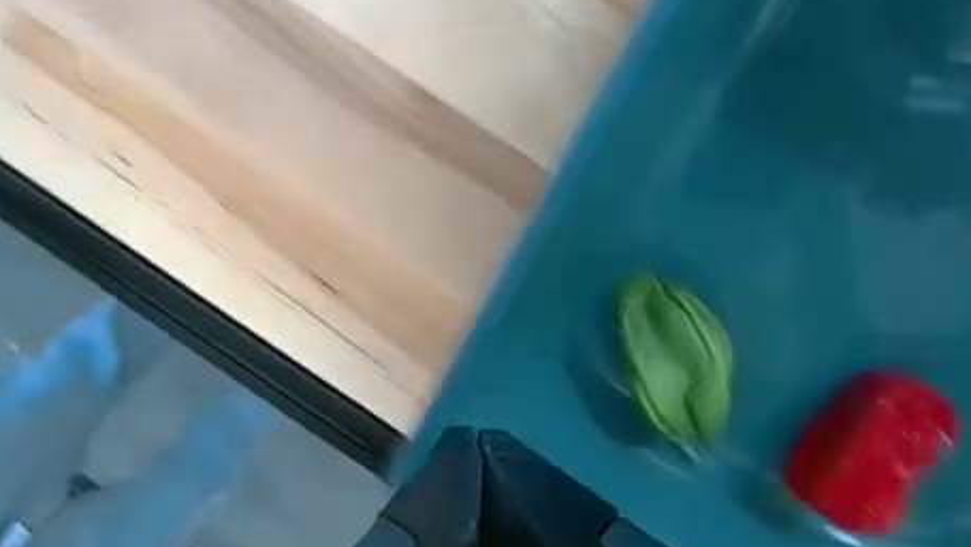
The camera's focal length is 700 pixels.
The green pepper seen at (675, 340) length?
[A] 4 cm
[B] 2 cm
A
What's the green pepper seen at (675, 340)'s width, in cm? No need to be exact.
2 cm.
What's the end-to-end length of the red pepper seen at (873, 441)?
[A] 4 cm
[B] 2 cm
[C] 1 cm
A
